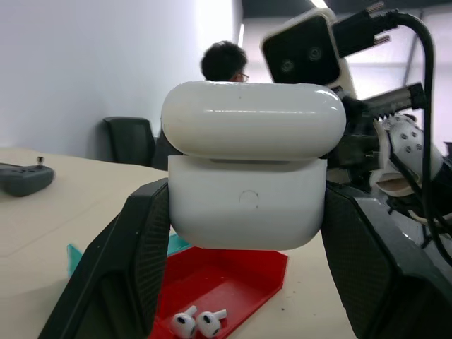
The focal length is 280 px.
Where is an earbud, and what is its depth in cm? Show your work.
Pixel: (182, 323)
Edges: (172, 321), (195, 322)
Apparent size = √((195 − 172)² + (322 − 321)²) = 23 px
Real size ≈ 1.7 cm
Depth = focal length × real size / apparent size = 280 × 1.7 / 23 = 20.7 cm
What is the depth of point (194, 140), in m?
0.078
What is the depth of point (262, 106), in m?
0.076
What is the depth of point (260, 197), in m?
0.084
